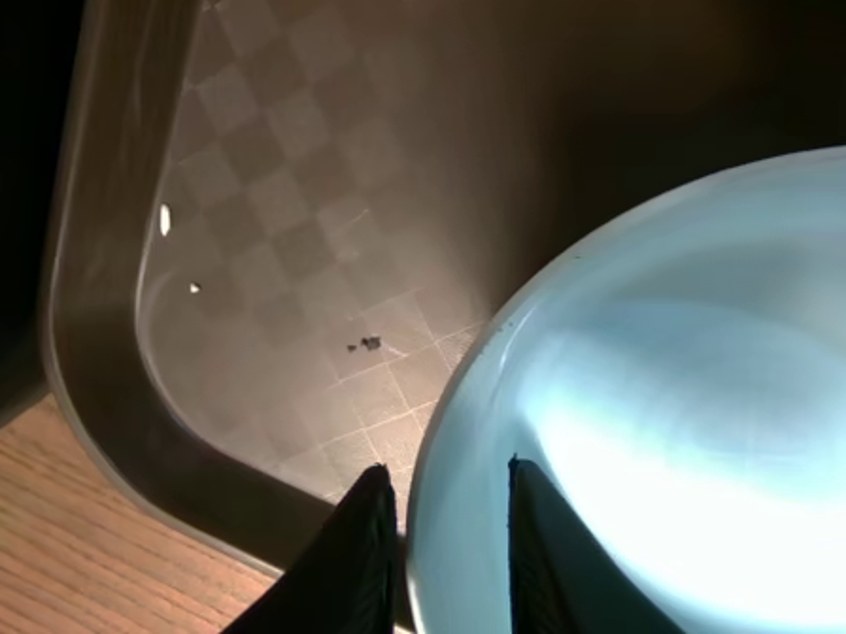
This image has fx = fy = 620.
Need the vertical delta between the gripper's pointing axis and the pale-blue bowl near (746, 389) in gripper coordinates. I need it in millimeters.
Up 8 mm
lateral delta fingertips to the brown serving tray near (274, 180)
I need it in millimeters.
Left 37 mm
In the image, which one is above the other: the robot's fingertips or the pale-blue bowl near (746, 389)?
The pale-blue bowl near (746, 389)
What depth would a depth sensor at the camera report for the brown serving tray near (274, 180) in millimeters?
136 mm
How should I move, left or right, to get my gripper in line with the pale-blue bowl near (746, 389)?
Right
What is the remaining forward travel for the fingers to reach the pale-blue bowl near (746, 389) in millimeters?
24 mm
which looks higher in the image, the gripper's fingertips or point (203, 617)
The gripper's fingertips
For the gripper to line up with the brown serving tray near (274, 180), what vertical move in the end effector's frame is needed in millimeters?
Up 37 mm
